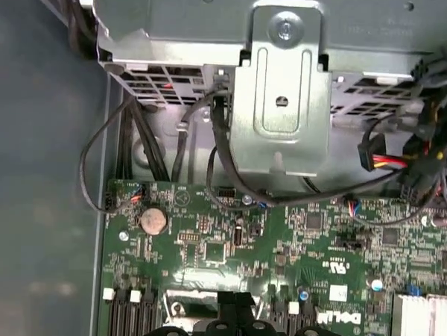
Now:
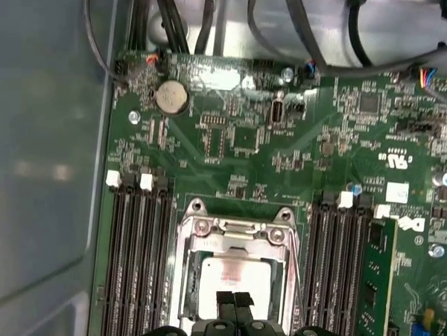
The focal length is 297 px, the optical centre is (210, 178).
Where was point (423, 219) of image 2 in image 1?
[359, 314]
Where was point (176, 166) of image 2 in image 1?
[160, 274]
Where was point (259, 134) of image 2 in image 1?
[226, 248]
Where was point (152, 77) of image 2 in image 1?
[137, 203]
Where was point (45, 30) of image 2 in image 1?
[53, 214]
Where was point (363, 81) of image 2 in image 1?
[308, 203]
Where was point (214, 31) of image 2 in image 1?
[188, 156]
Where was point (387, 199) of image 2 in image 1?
[331, 298]
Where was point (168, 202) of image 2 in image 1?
[154, 307]
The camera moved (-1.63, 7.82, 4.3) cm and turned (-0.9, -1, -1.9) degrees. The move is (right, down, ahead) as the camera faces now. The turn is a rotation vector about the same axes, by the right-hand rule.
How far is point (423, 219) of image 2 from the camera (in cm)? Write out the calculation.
In image 1: (359, 314)
Lens distortion: small
Without the rotation = (359, 314) rotated by (0.9, 1, 1.9) degrees = (360, 315)
Shift in y = 315 - 219 = 96 px
Pixels from centre = 315 - 178 = 137 px
Depth = (focal length * move down - pixels from centre * move ahead) / shift = (297 * 7.82 - 137 * 4.3) / 96 = (2322.54 - 589.1) / 96 = 1733.44 / 96 = 18.1 cm
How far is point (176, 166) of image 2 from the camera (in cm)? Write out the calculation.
In image 1: (160, 274)
Lens distortion: small
Without the rotation = (160, 274) rotated by (0.9, 1, 1.9) degrees = (162, 267)
Shift in y = 267 - 166 = 101 px
Pixels from centre = 267 - 178 = 89 px
Depth = (focal length * move down - pixels from centre * move ahead) / shift = (297 * 7.82 - 89 * 4.3) / 101 = (2322.54 - 382.7) / 101 = 1939.84 / 101 = 19.2 cm
